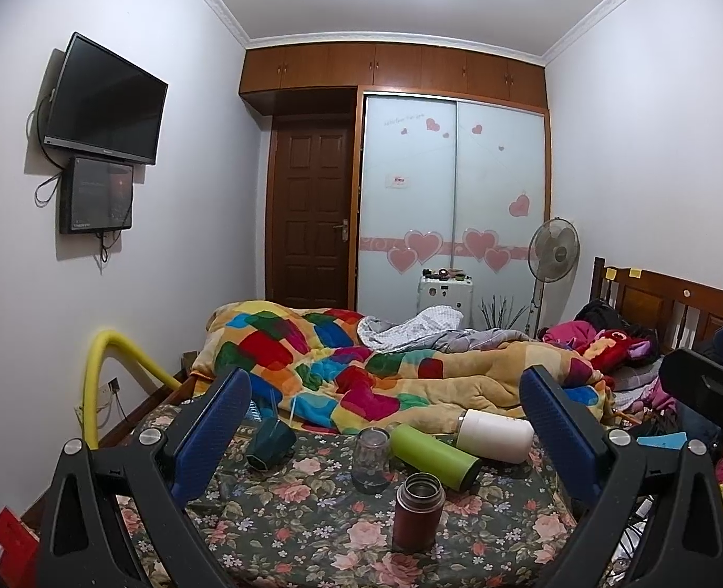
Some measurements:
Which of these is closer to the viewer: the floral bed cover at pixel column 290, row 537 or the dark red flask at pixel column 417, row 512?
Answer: The dark red flask.
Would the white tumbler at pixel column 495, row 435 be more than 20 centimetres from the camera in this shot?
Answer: Yes.
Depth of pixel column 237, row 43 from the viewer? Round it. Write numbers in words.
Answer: One hundred ninety centimetres.
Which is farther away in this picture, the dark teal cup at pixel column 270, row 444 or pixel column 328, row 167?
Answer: Pixel column 328, row 167.
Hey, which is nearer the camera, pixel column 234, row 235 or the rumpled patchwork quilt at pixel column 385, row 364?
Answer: The rumpled patchwork quilt at pixel column 385, row 364.
